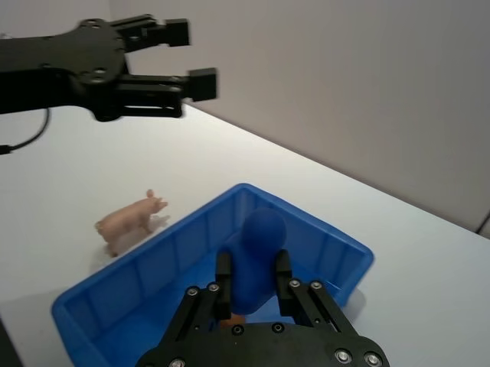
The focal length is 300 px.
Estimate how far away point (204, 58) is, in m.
0.650
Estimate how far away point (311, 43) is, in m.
0.487
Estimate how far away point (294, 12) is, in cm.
48.6
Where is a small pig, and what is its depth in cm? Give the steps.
Position in the image: (133, 217)
Opposite edges: (105, 239), (164, 201)
Size in the image = √((164 - 105)² + (239 - 201)²) = 70 px
Real size ≈ 8.8 cm
Depth = focal length × real size / size in the image = 300 × 8.8 / 70 = 37.7 cm
